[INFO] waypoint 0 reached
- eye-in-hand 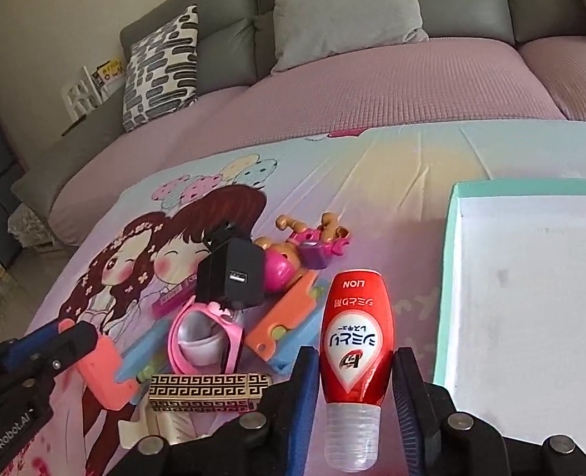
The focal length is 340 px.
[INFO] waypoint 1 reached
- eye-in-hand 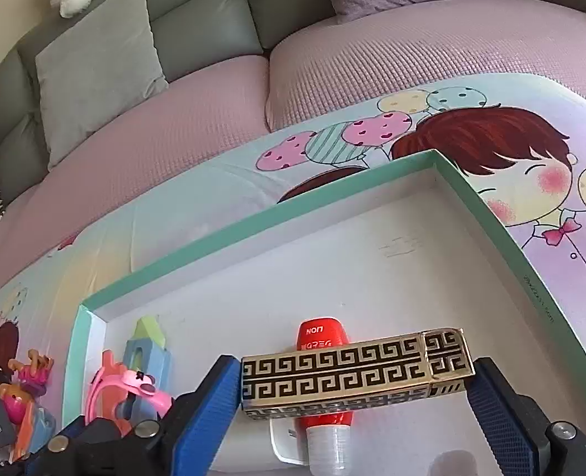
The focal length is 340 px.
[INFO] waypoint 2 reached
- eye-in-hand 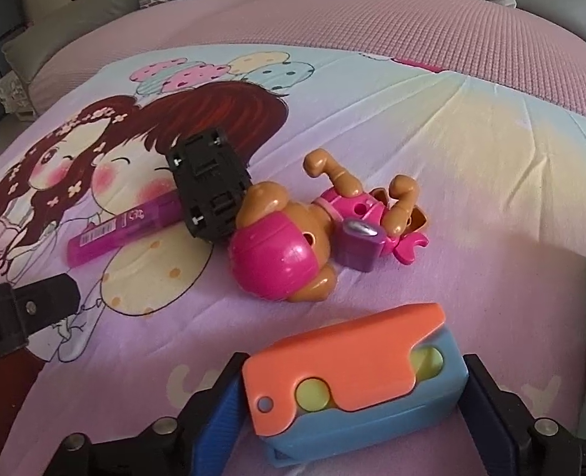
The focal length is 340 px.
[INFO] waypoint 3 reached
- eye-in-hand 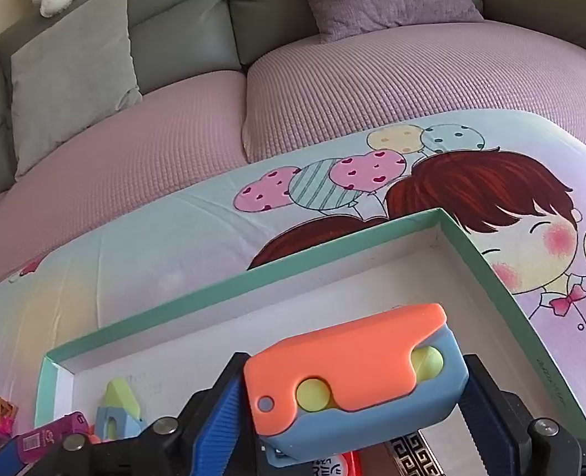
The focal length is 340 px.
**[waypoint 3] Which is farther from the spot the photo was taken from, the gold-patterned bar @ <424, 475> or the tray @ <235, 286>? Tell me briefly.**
The tray.

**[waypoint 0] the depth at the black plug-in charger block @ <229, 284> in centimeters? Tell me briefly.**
It's roughly 21.1 cm from the lens.

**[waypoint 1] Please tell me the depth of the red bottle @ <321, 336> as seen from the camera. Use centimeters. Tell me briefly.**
The red bottle @ <321, 336> sits about 15.4 cm away.

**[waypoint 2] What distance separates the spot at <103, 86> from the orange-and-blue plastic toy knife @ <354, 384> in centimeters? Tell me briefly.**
About 41.4 cm, straight-line.

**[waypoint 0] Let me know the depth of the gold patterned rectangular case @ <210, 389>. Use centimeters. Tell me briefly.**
Close to 19.0 cm.

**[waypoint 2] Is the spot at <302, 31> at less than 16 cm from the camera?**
nope

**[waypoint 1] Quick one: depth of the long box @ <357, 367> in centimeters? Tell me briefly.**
10.6 cm, roughly.

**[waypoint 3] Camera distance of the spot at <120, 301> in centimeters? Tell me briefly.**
Somewhere near 24.3 cm.

